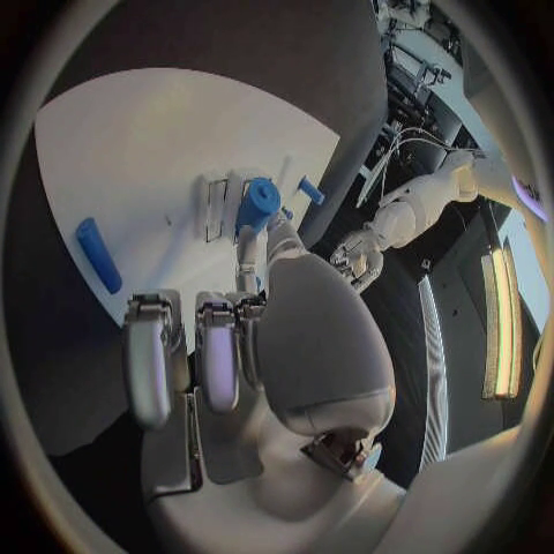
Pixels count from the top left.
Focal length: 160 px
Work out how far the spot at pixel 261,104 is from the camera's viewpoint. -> 10.5 cm
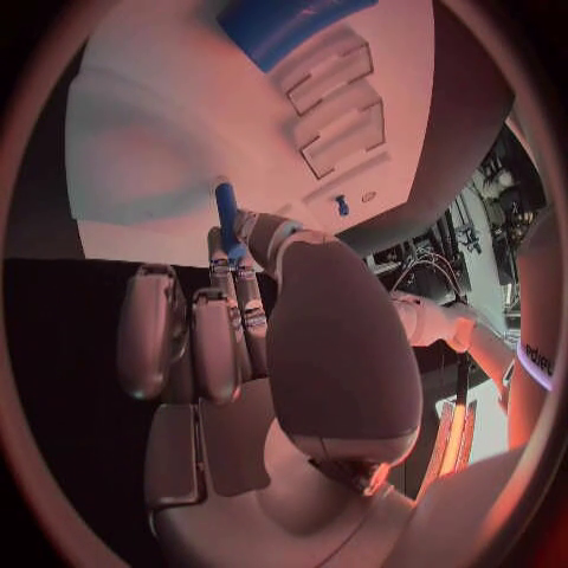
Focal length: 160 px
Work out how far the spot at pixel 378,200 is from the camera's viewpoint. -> 21.5 cm
